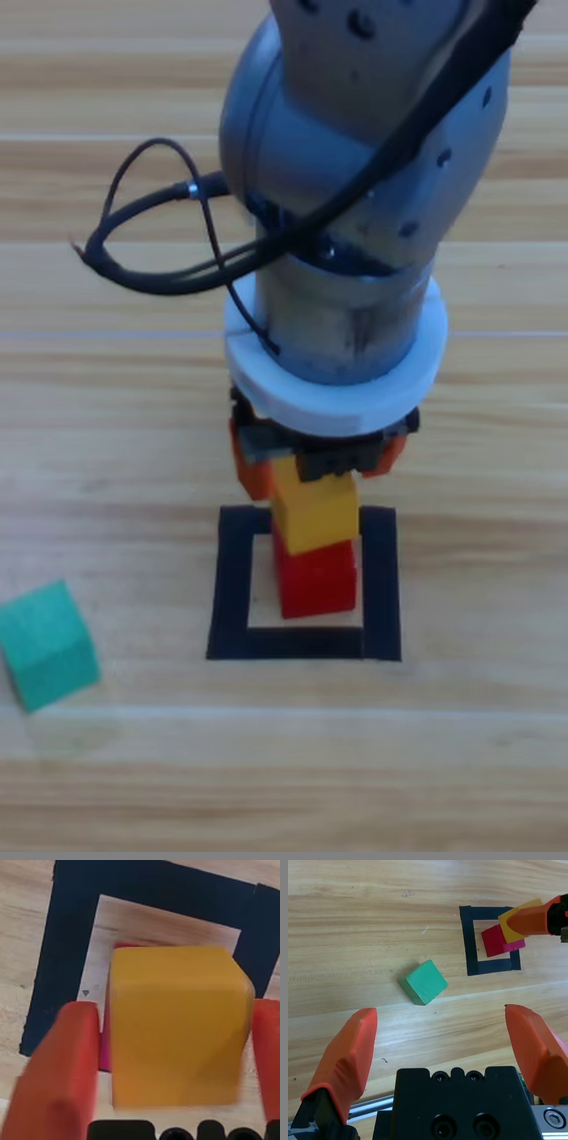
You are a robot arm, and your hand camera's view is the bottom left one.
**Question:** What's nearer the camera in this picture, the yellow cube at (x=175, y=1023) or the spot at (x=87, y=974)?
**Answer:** yellow cube at (x=175, y=1023)

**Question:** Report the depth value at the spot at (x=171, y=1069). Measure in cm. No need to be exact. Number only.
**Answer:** 14

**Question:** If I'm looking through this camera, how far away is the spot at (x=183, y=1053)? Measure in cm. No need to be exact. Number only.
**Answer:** 13

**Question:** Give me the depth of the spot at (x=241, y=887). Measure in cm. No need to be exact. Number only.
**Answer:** 20

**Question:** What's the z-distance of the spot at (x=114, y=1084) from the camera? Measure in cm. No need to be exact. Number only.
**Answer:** 14

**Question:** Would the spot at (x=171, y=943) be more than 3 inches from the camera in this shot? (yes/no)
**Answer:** Yes.

